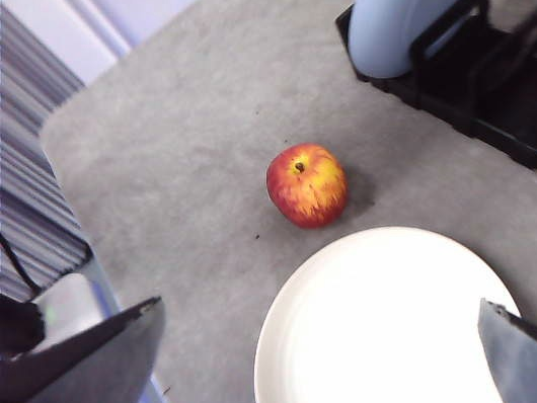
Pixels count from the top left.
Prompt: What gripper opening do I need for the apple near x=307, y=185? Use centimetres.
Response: 7.8

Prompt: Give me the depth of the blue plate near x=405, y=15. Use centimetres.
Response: 37.0

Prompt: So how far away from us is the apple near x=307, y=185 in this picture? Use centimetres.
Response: 38.9

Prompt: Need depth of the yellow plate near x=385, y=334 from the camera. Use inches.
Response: 14.2

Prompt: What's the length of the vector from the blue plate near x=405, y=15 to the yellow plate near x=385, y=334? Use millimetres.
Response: 257

